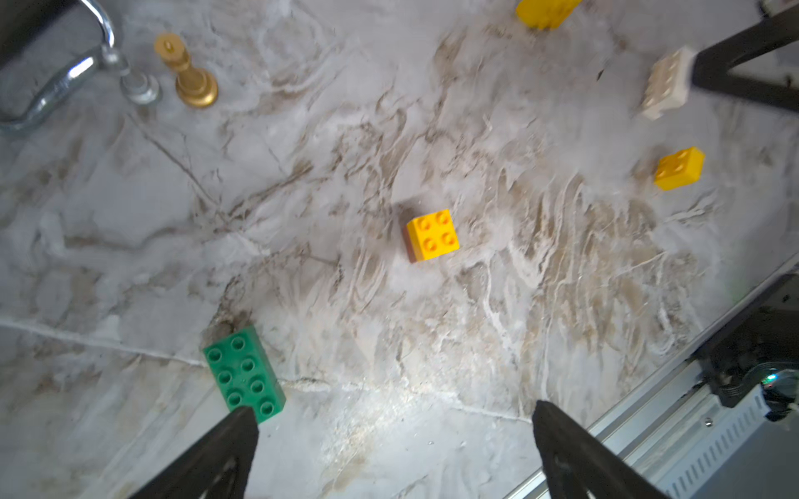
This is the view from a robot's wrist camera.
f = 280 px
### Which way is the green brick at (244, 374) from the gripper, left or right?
left

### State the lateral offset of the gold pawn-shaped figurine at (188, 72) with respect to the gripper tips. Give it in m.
left by 0.147 metres

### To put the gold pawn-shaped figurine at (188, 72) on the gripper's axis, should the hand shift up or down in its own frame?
up

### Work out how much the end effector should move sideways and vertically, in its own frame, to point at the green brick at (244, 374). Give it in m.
left by 0.107 metres / down by 0.072 metres

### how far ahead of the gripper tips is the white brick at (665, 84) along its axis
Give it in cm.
approx. 30.6 centimetres

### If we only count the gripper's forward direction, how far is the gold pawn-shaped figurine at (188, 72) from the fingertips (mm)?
approx. 174 millimetres

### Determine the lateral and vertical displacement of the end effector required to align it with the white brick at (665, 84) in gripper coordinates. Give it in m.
right by 0.308 metres / up by 0.111 metres

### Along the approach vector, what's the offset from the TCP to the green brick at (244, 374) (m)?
approx. 0.082 metres

